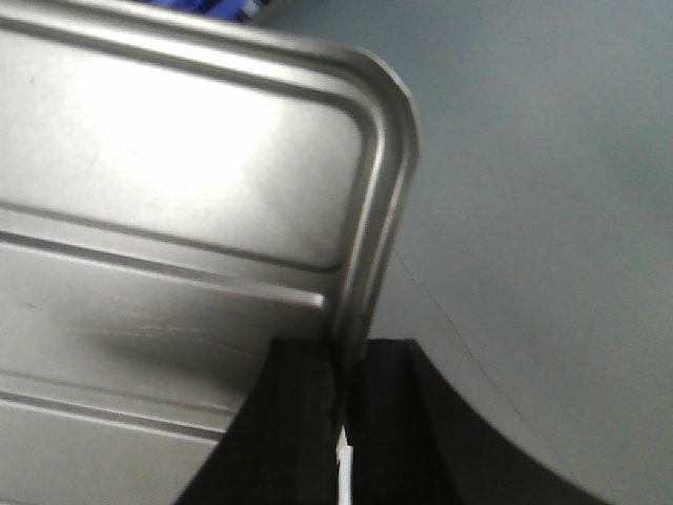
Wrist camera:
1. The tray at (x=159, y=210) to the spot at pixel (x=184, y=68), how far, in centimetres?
3.0 cm.
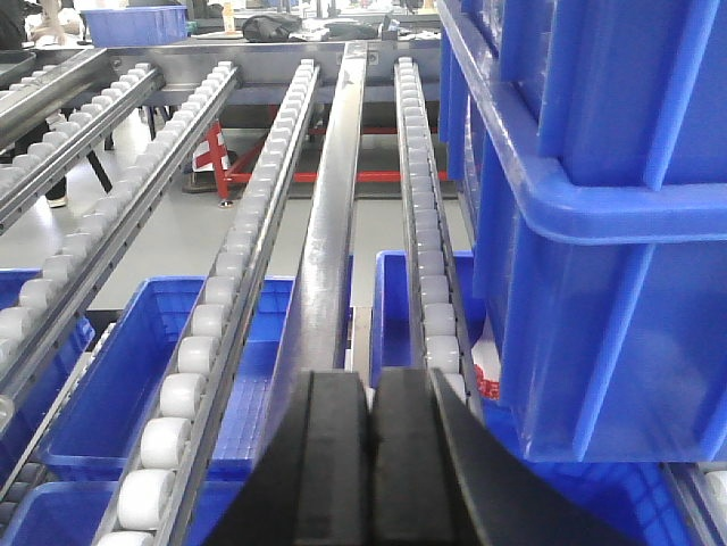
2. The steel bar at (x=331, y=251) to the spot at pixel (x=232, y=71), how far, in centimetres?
65.6 cm.
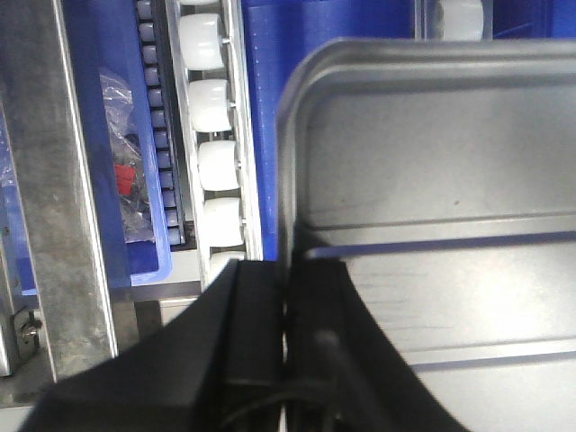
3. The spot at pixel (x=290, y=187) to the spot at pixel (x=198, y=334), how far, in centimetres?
4.6 cm.
